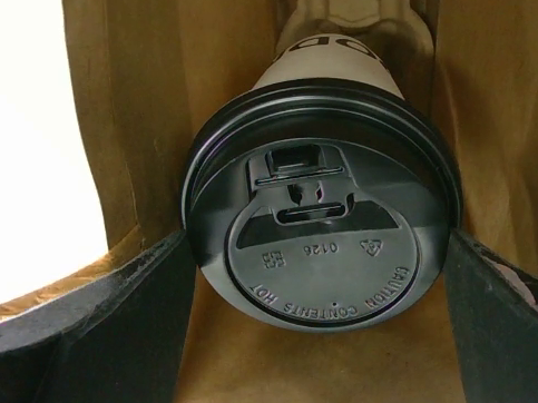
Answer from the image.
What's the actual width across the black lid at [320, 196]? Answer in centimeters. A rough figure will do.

About 8 cm

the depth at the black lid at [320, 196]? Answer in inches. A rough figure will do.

About 5 in

